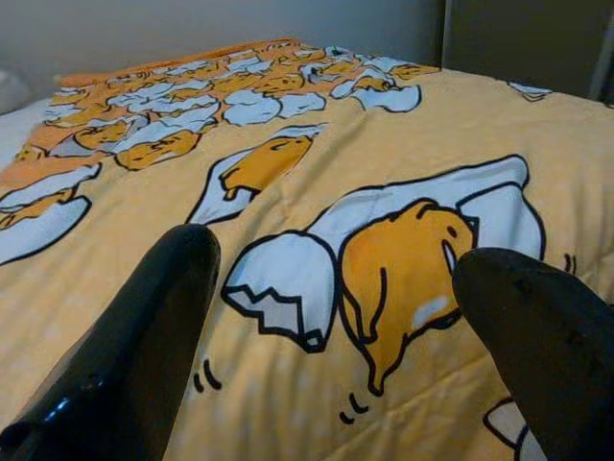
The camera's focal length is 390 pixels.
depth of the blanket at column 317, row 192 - 395 mm
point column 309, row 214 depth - 370 mm
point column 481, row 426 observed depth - 335 mm
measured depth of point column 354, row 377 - 298 mm
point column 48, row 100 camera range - 1066 mm
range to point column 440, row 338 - 315 mm
